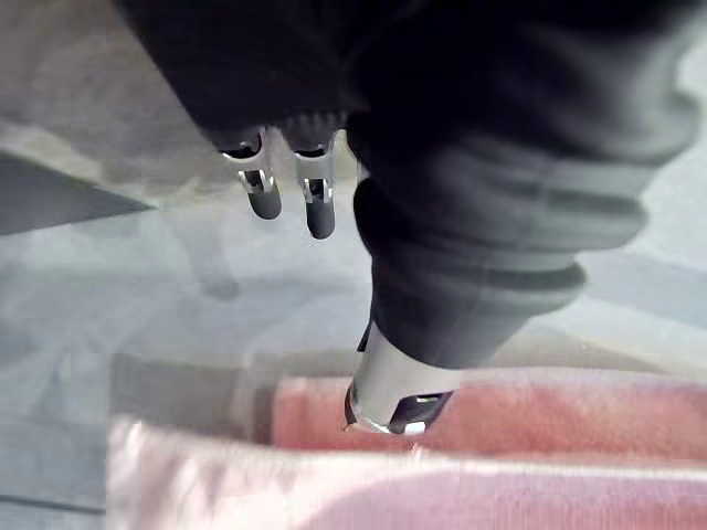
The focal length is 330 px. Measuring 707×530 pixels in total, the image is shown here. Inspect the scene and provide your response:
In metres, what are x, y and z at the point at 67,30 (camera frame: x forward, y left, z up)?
(0.086, 0.078, 0.066)

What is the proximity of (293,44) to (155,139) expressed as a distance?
0.387ft

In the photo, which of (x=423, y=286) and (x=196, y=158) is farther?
(x=196, y=158)

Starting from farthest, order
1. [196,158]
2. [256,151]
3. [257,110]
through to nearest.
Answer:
[196,158] → [256,151] → [257,110]

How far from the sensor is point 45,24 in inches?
3.31

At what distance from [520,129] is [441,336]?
3.8 cm

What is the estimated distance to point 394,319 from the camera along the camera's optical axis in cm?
6.8

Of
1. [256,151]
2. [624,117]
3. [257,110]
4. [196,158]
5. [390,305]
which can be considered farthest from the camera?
[196,158]

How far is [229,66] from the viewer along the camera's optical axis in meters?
0.078

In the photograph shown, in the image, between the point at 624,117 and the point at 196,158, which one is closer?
the point at 624,117

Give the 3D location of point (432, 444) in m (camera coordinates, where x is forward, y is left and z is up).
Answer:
(0.197, -0.041, -0.099)

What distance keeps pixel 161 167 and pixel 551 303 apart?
199 millimetres

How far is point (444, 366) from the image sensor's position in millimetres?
71

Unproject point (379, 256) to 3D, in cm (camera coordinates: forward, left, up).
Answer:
(6.3, -0.3, 0.4)

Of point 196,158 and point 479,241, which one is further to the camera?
point 196,158

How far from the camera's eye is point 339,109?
0.079m

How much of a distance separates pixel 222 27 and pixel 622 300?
21.0cm

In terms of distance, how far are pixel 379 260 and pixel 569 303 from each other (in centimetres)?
3.5

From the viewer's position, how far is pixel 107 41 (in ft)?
0.305

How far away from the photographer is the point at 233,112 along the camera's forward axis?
0.319ft

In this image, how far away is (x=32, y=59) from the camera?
3.77 inches

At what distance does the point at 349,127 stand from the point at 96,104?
11.5 cm

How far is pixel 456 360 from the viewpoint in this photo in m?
0.070
